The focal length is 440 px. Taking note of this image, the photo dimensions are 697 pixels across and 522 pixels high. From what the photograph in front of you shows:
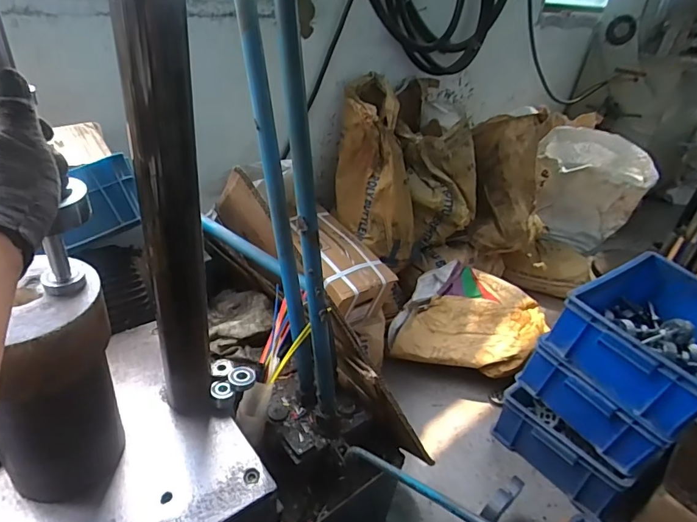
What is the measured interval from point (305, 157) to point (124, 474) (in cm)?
45.7

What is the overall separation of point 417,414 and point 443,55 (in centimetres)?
117.1

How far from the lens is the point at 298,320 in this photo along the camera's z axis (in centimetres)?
69.4

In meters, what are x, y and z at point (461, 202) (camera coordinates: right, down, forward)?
(0.374, -0.197, 1.520)

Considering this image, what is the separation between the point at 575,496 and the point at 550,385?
27.0 cm

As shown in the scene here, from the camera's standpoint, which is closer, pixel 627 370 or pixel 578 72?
pixel 627 370

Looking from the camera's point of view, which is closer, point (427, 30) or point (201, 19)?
point (201, 19)

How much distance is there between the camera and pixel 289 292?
67.4cm

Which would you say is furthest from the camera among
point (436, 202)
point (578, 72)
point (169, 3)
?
point (578, 72)

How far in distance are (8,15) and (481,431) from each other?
1.411 metres

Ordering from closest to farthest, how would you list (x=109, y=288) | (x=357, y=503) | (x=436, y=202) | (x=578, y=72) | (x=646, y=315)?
(x=109, y=288)
(x=357, y=503)
(x=646, y=315)
(x=436, y=202)
(x=578, y=72)

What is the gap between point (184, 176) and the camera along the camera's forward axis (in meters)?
0.446

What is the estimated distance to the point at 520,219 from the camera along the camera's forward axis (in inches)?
63.63

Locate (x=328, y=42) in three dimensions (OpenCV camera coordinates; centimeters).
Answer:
(-5.9, -60.7, 122.1)

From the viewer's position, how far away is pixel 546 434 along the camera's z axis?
3.580 ft

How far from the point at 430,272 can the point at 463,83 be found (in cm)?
78.2

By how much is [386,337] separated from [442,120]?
2.392ft

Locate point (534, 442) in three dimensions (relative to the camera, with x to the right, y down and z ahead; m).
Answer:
(0.451, 0.445, 1.125)

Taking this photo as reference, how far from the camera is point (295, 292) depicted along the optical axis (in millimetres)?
676

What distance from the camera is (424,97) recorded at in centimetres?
156.1

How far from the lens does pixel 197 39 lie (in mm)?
1008

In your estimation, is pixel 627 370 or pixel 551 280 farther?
pixel 551 280

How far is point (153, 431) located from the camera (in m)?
0.594
